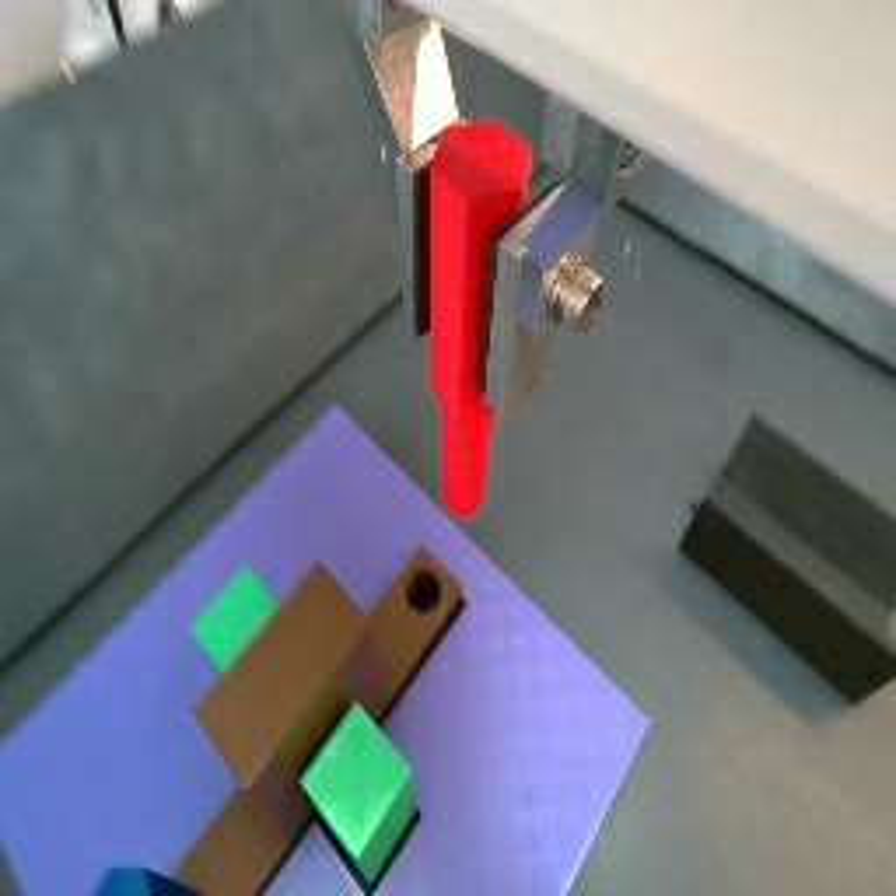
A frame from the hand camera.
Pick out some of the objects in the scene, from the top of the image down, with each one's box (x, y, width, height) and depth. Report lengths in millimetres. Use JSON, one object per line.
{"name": "purple square board", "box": [0, 410, 648, 486], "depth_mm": 264}
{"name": "black rectangular block", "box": [679, 416, 217, 284], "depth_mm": 366}
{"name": "brown block", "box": [178, 550, 284, 346], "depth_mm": 226}
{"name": "green block", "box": [192, 567, 88, 105], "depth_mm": 236}
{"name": "green block", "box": [301, 704, 115, 182], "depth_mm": 205}

